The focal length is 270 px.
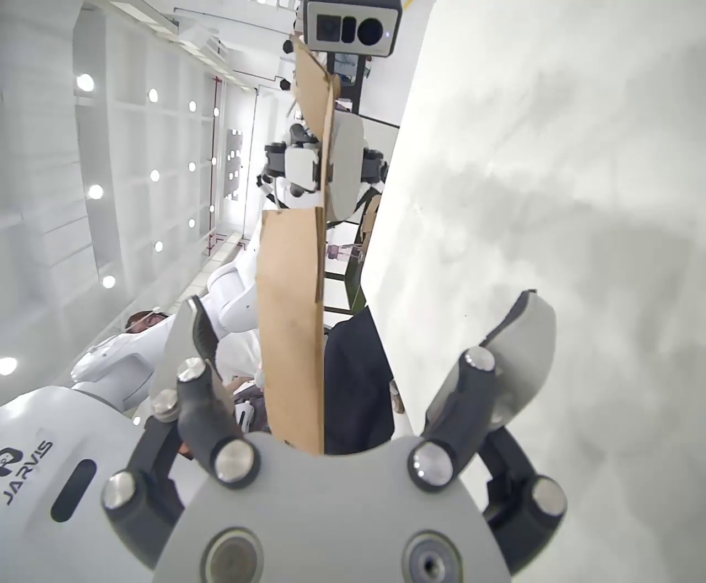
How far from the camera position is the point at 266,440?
0.203ft

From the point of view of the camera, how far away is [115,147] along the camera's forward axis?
4.232 metres

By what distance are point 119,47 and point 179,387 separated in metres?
6.383

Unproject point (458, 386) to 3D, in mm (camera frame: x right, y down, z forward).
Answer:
(33, 30, 72)

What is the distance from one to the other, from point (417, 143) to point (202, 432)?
506 millimetres

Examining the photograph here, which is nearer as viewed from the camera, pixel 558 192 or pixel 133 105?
pixel 558 192

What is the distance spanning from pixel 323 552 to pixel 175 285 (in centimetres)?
732.1

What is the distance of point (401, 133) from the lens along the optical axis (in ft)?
1.755

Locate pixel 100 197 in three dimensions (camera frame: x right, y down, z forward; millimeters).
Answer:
(-4065, -1371, 4229)

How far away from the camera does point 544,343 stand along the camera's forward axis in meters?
0.073

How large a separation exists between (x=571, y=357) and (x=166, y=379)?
221mm

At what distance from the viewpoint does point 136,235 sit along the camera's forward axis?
5.062m

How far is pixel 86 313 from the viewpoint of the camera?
4.263 meters

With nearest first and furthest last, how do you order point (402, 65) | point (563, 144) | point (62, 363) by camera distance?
point (563, 144) < point (402, 65) < point (62, 363)

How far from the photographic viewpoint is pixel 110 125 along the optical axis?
404.2 centimetres

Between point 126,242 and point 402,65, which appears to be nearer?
point 402,65

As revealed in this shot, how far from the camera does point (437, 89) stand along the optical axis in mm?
401

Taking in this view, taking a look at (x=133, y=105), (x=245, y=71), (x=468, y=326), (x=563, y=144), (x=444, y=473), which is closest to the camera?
(x=444, y=473)

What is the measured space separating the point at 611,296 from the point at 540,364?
0.125 metres

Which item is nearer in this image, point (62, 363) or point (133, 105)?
point (62, 363)

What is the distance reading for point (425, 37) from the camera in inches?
18.35

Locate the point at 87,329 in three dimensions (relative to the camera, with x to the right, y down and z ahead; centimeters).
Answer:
(-437.7, 88.2, 431.1)

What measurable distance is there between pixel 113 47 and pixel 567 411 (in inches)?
251.18
